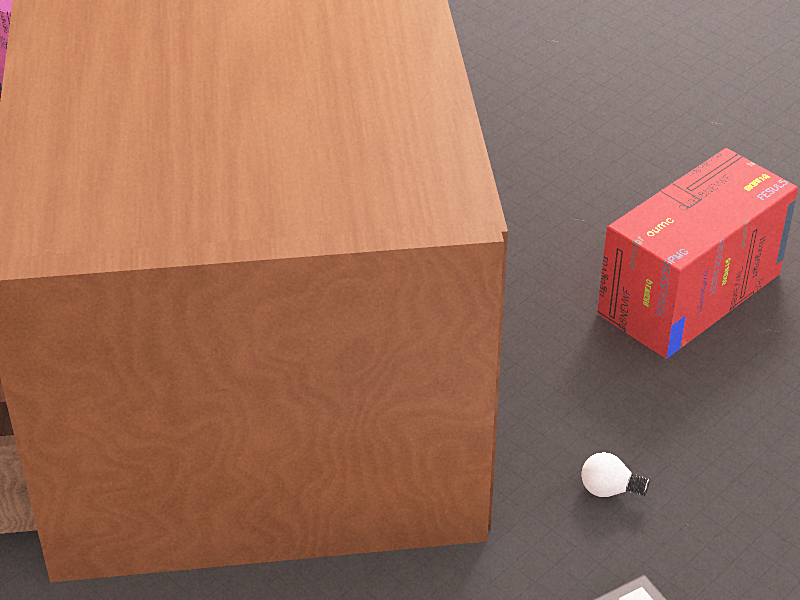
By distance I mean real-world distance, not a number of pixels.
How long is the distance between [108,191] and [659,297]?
0.394 m

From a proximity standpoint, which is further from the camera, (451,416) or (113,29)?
(113,29)

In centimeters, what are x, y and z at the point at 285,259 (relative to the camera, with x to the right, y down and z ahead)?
(-5.7, -2.0, 78.5)

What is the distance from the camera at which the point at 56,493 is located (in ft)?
2.886

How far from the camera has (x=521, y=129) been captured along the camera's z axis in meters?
1.264

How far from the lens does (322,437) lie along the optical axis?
874mm

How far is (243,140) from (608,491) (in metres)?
0.313

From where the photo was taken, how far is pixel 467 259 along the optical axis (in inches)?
31.44

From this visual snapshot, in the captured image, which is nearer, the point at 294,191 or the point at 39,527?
the point at 294,191

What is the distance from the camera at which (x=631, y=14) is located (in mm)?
1391

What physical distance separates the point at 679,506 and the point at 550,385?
0.418 ft

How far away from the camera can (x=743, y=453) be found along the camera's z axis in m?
1.005

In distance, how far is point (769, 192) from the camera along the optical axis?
1074 millimetres

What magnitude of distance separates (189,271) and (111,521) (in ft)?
0.635

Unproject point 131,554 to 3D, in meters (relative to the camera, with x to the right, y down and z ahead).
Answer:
(-0.157, 0.149, 0.922)

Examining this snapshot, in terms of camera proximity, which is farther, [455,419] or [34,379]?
[455,419]

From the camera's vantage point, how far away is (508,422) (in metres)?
1.026
